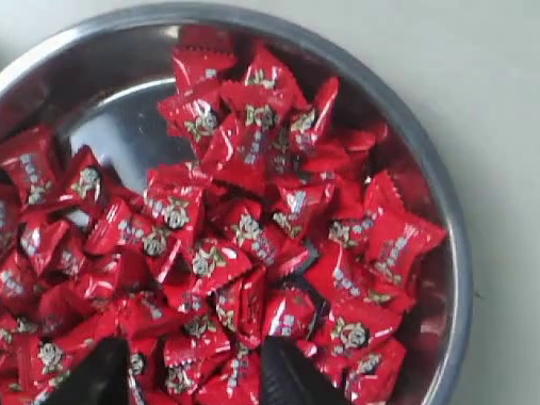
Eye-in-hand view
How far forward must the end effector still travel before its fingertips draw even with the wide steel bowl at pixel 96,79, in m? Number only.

0.150

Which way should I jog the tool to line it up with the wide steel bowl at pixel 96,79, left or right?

left

